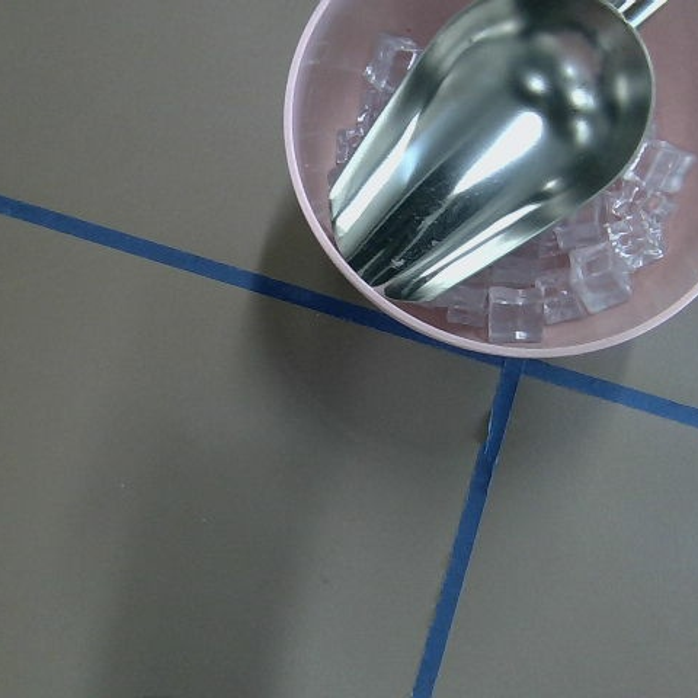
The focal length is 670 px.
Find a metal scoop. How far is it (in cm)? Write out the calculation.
Location: (518, 115)
Endpoints: (413, 67), (591, 195)
Apparent size = √((591 − 413)² + (195 − 67)²) = 219 px
Actual size ≈ 9.7 cm
Depth = focal length × actual size ÷ apparent size = 670 × 9.7 ÷ 219 = 29.7 cm
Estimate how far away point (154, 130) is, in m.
0.38
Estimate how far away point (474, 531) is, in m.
0.35
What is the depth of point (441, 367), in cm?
36.3
